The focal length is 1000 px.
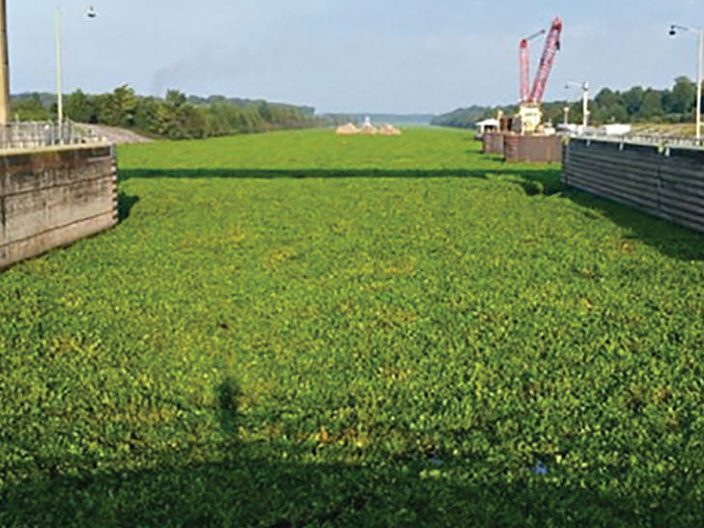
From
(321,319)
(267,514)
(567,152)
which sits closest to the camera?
(267,514)

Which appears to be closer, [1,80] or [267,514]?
[267,514]

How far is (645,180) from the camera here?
41.4 meters

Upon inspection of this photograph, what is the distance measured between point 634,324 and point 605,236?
1514 centimetres

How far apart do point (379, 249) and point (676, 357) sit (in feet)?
46.6

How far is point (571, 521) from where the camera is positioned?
9.36m

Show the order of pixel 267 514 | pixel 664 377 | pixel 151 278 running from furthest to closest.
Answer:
pixel 151 278 > pixel 664 377 > pixel 267 514

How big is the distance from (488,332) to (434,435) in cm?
555

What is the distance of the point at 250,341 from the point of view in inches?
668

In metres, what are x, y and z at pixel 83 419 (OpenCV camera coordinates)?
(-3.36, 1.96, 12.98)

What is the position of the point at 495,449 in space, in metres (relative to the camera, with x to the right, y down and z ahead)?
(1.65, 2.12, 11.37)

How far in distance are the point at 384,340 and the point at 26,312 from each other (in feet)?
25.1

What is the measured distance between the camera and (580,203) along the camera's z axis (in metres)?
46.5

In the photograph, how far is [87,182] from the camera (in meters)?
34.9

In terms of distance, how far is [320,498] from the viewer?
33.2ft

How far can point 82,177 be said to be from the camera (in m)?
34.5

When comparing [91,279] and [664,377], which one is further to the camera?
[91,279]

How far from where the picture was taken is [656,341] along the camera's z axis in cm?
1636

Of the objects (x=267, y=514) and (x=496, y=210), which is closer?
(x=267, y=514)

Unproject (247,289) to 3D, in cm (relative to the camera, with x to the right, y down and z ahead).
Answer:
(-226, 54, 2213)

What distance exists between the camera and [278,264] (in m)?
26.0

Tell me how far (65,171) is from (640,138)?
34.0 m

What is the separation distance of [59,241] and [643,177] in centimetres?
2390
